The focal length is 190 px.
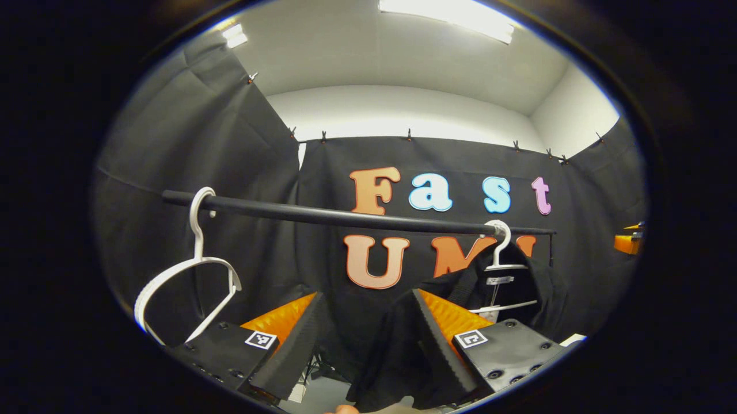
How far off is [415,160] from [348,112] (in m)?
1.263

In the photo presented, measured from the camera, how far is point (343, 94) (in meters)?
1.824

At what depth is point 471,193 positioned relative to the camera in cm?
91.5

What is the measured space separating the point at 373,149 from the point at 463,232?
97.3 cm

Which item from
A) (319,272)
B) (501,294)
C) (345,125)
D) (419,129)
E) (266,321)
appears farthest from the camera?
(345,125)

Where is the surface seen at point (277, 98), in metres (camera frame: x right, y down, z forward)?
(-1.245, -1.711, 1.843)

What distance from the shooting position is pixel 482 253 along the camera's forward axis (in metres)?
0.269

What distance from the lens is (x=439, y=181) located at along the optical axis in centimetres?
96.9

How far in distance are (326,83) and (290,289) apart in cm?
248.7

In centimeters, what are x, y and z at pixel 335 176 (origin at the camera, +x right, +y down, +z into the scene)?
(-20.0, -21.7, 107.0)

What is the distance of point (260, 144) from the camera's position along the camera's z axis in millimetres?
704

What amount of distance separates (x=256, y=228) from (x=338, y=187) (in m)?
0.526

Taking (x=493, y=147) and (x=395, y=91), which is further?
(x=395, y=91)

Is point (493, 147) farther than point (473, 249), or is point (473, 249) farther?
point (493, 147)

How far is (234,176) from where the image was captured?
1.821 ft

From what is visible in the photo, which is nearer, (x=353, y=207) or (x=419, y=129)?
(x=353, y=207)

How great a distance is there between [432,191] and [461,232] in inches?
29.76

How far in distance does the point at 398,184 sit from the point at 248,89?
3.117 ft

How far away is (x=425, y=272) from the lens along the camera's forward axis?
848 mm

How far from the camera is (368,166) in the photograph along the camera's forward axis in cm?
106.3

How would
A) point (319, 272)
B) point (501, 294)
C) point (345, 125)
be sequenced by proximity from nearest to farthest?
point (501, 294), point (319, 272), point (345, 125)

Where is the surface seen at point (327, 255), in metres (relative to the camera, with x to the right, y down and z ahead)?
(-0.231, 0.296, 0.993)

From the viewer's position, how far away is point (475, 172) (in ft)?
3.098
